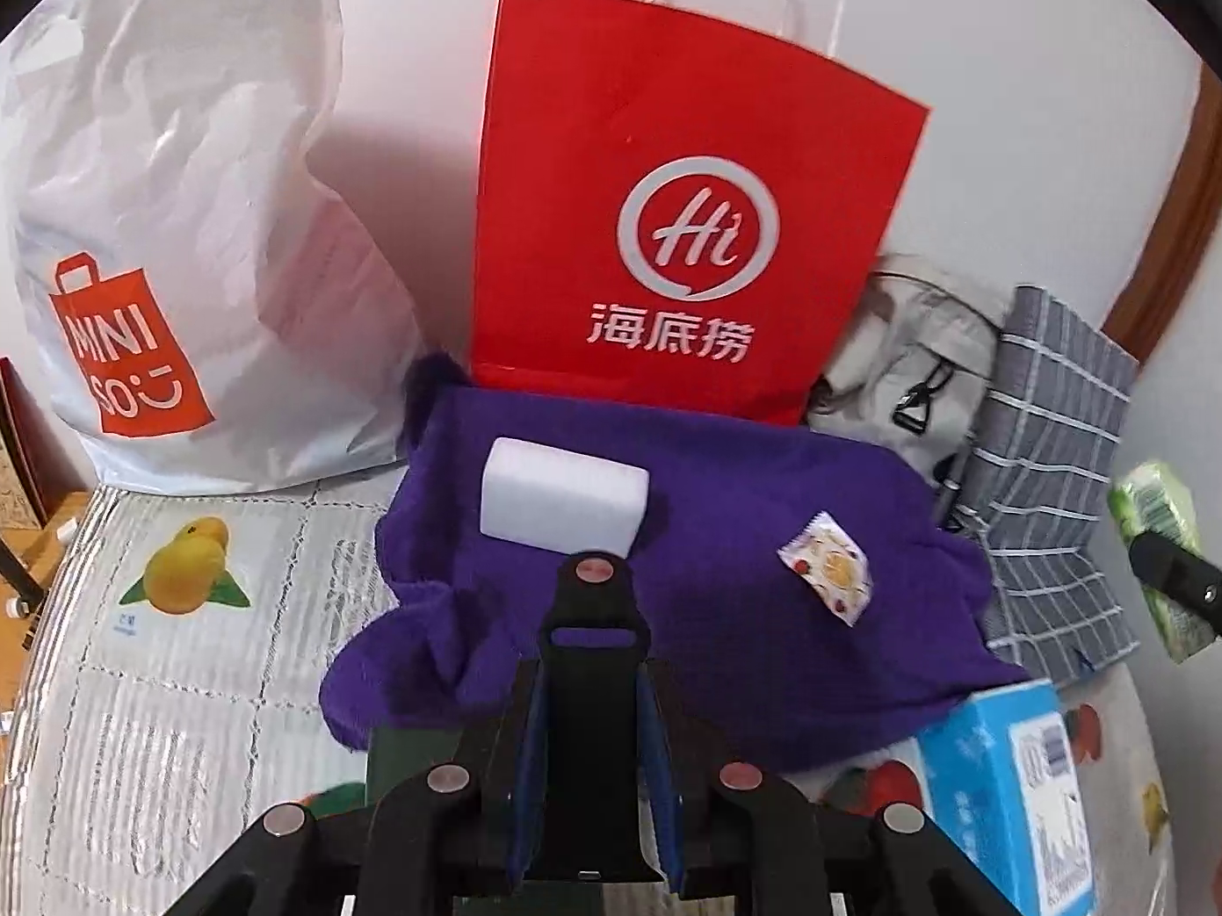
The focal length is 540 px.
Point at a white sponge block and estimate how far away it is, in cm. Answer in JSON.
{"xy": [562, 508], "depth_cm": 27.0}
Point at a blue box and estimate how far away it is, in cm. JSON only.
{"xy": [1013, 798], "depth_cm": 18.4}
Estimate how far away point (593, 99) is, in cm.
18.6
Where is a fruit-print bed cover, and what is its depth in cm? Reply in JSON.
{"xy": [187, 684], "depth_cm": 20.9}
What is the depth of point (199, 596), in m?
0.236
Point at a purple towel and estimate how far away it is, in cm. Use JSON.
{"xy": [688, 596], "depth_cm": 29.3}
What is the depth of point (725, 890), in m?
0.063
